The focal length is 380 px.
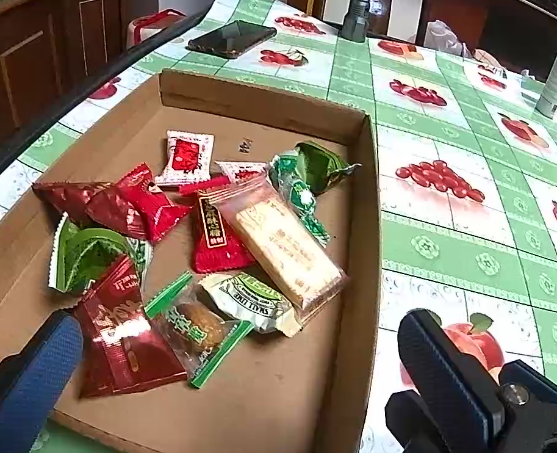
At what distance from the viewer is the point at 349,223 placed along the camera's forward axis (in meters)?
0.26

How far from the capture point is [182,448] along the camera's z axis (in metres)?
0.15

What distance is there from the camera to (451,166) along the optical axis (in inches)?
13.76

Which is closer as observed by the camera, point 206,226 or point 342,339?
point 342,339

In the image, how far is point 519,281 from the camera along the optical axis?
0.25m

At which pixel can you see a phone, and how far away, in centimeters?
(233, 36), 50.5 centimeters

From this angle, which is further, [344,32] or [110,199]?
[344,32]

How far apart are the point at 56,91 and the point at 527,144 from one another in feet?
4.75

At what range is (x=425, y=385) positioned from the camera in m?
0.09

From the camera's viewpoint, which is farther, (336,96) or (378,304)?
(336,96)

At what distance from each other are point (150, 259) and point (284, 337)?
0.09 meters

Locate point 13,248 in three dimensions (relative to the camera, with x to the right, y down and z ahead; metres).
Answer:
(-0.156, 0.015, 0.183)

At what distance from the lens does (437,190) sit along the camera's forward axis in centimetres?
31.5

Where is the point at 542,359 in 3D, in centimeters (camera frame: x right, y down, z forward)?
(18.7, 9.4, 20.4)

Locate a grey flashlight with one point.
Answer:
(357, 5)

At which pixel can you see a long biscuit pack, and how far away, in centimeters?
(285,242), 21.4 centimeters

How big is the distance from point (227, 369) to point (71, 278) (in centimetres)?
8.9

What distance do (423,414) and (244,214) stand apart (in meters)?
0.14

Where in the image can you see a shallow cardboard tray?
(355, 268)

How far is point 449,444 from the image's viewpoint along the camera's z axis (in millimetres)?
77

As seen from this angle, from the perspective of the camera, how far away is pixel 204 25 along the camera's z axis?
1.814 feet
